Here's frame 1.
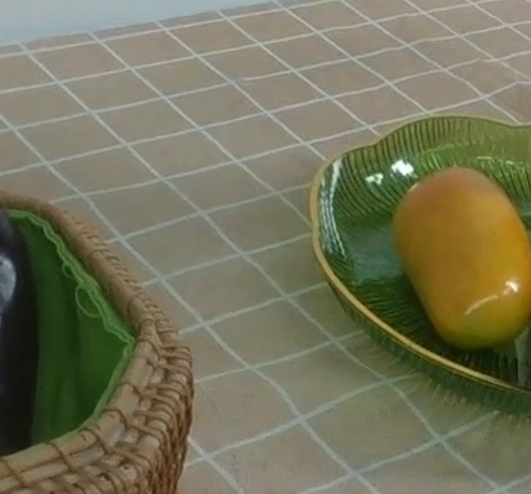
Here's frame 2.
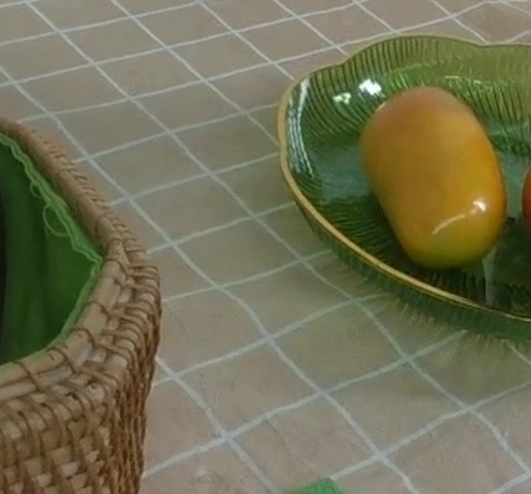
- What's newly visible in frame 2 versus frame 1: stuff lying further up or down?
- Down.
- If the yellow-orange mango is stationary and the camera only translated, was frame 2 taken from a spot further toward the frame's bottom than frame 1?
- Yes.
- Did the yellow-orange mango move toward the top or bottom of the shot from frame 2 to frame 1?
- Bottom.
